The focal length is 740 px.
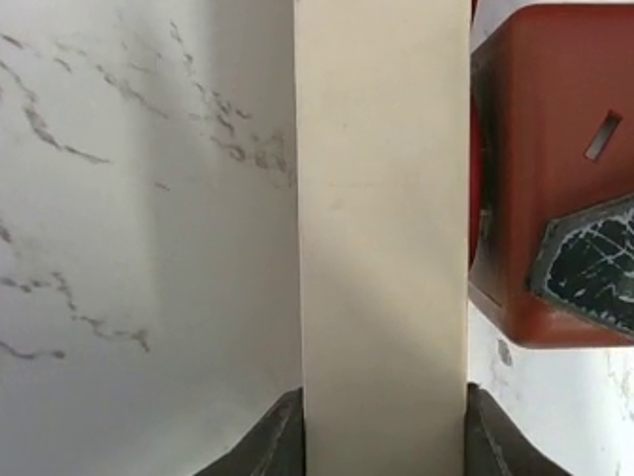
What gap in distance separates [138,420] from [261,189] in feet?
0.171

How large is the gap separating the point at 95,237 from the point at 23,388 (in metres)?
0.027

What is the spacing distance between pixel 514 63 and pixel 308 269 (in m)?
0.049

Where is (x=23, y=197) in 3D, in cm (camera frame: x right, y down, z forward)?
(-4.5, -0.6, 12.0)

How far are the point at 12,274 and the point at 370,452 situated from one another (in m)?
0.066

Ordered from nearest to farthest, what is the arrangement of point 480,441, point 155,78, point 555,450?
1. point 480,441
2. point 155,78
3. point 555,450

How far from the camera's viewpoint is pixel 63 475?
12.6cm

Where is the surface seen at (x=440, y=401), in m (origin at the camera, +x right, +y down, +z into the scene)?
(0.022, 0.029, 0.128)

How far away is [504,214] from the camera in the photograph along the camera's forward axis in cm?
12.8

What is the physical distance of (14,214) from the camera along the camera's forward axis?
119 millimetres

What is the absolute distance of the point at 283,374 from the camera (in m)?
0.163

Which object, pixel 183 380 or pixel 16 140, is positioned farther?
pixel 183 380

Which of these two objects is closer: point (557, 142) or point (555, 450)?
point (557, 142)

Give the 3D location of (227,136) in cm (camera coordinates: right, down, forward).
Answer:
(-1.7, -1.9, 15.0)

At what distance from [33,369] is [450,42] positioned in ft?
0.282

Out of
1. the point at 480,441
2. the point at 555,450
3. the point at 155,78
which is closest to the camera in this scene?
the point at 480,441

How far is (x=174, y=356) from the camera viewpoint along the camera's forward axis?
0.464ft

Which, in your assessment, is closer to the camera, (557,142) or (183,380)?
(557,142)

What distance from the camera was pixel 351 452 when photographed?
130mm

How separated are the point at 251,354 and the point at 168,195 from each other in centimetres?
3.8

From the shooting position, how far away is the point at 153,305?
138 millimetres

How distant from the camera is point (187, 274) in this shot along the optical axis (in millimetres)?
143

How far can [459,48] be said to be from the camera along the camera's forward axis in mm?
124
